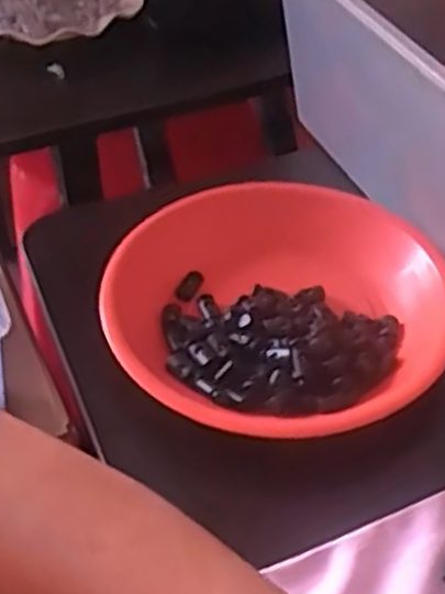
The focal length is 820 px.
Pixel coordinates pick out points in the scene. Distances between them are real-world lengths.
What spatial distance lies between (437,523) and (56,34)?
510mm

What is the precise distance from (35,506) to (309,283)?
0.821 ft

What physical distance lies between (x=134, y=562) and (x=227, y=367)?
0.531 feet

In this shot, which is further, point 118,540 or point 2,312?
point 2,312

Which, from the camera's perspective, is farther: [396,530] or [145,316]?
[145,316]

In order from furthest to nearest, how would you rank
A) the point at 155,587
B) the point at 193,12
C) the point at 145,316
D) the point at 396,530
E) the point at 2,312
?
the point at 193,12 > the point at 2,312 > the point at 145,316 > the point at 396,530 > the point at 155,587

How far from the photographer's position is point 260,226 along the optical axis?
0.516 metres

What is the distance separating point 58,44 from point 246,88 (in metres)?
0.166

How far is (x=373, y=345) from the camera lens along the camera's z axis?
17.50 inches

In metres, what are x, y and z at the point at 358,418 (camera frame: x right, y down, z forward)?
(0.067, 0.059, 0.401)

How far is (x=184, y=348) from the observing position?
0.441 metres

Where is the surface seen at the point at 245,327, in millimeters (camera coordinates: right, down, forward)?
(13, 16, 448)

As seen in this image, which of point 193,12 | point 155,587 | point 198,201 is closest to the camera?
point 155,587

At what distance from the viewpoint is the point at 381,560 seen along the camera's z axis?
1.189 ft

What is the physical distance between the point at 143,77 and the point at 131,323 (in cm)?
35.6

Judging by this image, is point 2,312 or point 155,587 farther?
point 2,312

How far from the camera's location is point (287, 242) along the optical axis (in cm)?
50.9

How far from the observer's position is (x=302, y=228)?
0.509 metres

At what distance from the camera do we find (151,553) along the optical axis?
0.286 metres

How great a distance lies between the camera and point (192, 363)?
1.412ft

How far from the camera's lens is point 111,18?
0.712 m

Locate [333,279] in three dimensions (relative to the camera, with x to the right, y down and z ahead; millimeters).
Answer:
(67, -10, 491)

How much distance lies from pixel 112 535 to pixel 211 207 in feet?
0.888
